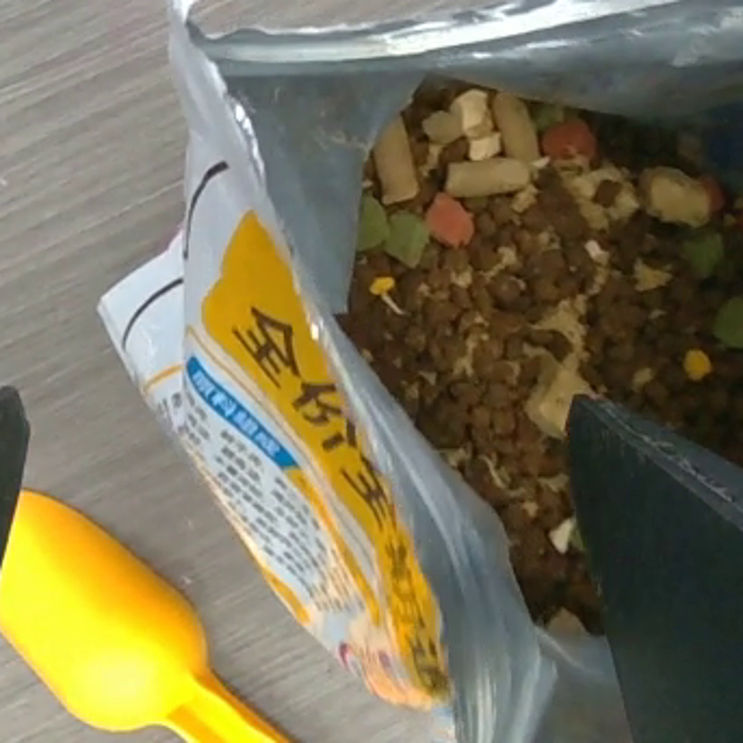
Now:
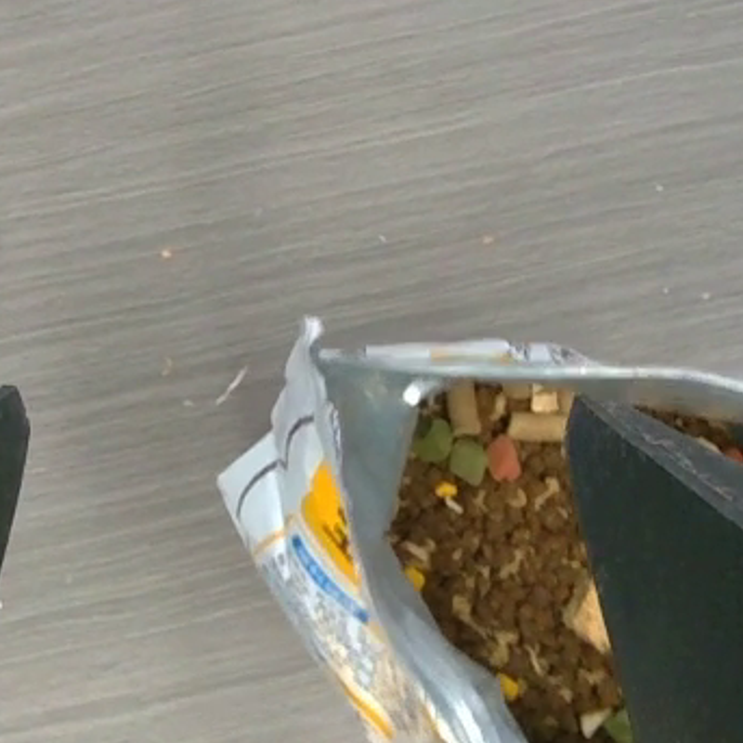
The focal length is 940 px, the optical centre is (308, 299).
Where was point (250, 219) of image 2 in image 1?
out of view
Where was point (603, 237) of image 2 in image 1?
out of view
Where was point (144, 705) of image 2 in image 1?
out of view
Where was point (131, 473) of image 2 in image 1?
out of view
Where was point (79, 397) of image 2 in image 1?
out of view
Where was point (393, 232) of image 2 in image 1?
out of view
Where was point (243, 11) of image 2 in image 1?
out of view
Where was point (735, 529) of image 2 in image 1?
on the gripper
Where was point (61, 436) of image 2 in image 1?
out of view
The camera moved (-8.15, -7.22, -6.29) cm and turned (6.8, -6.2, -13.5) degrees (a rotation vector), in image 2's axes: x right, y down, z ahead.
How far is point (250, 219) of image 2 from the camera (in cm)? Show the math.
Match in image 1: out of view, so can't triangulate
Depth by eye ~ 51.3 cm
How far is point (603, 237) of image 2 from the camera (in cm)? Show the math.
Match in image 1: out of view, so can't triangulate
Depth by eye ~ 50.8 cm
